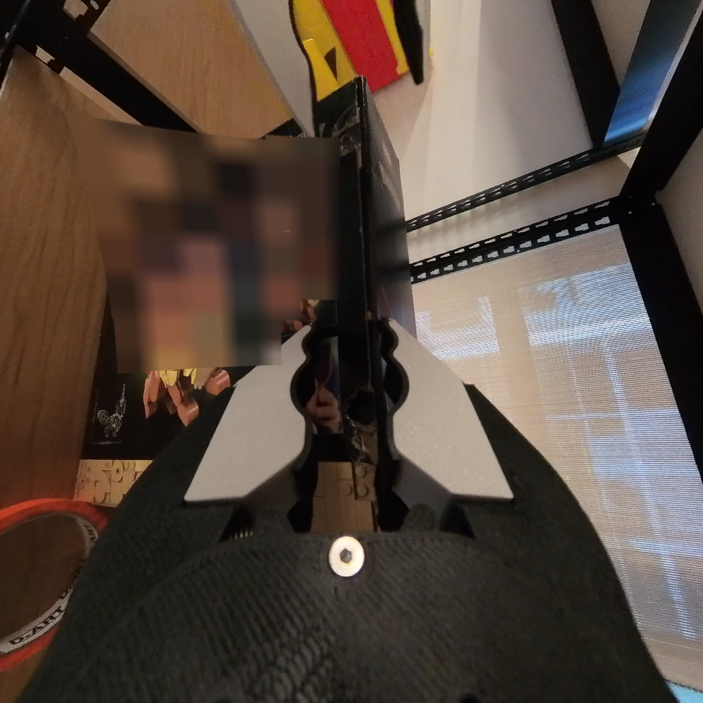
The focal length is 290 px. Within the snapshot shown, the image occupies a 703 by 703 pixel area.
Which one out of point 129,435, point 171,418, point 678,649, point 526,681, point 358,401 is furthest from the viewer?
point 678,649

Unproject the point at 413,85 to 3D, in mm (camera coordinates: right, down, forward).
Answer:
(171, -728, 808)

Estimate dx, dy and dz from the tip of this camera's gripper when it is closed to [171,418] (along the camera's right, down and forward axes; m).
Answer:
(-0.120, 0.059, 0.047)

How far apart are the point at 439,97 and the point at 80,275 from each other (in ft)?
2.946

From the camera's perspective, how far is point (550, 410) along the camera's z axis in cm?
52.8

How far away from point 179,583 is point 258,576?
0.012 meters

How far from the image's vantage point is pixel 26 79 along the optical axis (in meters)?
0.264

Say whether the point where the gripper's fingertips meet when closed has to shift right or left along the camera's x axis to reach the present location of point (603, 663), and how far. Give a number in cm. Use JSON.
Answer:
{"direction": "right", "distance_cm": 3.5}

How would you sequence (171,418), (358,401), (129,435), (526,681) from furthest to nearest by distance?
(129,435) > (171,418) > (358,401) > (526,681)

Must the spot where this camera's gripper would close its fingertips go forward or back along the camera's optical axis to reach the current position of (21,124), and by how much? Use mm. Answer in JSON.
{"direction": "forward", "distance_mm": 103}

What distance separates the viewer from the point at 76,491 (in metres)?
0.243

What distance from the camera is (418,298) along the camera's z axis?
2.241ft

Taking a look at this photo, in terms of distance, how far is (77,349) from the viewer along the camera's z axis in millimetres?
263

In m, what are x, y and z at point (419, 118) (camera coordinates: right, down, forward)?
(0.180, -0.614, 0.778)

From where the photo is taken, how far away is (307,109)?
13.7cm

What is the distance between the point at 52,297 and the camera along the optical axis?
10.00 inches

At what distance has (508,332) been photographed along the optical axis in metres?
0.581

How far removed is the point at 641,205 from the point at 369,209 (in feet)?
2.030

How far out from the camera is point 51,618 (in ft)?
0.704

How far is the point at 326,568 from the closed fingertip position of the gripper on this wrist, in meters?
0.115

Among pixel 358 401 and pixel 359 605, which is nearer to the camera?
pixel 359 605

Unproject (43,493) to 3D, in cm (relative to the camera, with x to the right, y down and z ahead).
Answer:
(-24.0, 11.0, 23.0)

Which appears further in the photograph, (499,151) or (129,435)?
(499,151)

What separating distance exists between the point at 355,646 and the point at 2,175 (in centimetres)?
39.3

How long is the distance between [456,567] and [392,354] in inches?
2.72

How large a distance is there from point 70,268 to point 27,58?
0.193 m
